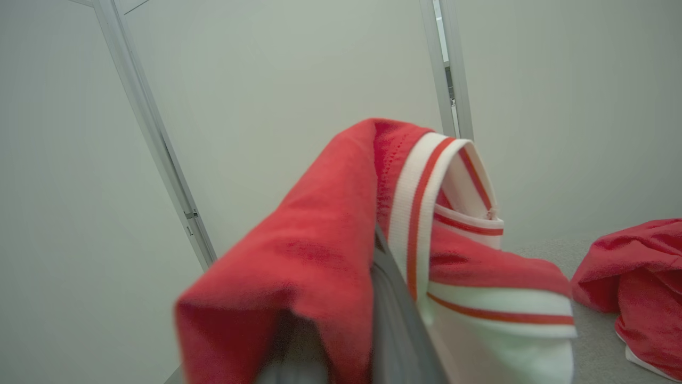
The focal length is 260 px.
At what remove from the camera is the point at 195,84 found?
889 mm

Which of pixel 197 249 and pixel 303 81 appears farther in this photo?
pixel 197 249

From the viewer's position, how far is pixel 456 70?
721 millimetres

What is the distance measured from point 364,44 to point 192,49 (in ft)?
1.898

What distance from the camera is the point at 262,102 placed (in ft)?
2.814

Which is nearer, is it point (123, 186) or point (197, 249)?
point (123, 186)

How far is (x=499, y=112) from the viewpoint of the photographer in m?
0.720

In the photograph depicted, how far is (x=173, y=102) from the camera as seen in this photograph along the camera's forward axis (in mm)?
925

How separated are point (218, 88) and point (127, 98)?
11.98 inches

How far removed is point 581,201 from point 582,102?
27.6 cm

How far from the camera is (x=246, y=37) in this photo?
31.94 inches

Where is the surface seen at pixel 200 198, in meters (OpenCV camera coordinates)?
(-0.540, 0.026, 1.014)

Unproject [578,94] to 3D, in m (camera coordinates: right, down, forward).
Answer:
(0.634, -0.258, 0.663)

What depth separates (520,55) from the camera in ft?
2.223

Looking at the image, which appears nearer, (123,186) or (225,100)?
(123,186)

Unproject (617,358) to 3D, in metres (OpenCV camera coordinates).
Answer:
(0.284, 0.170, 0.246)

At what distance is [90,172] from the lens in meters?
0.704

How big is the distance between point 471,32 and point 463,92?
0.511 feet

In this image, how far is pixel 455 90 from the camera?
735 mm

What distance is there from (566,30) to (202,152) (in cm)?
116.5

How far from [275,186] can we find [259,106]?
10.86 inches
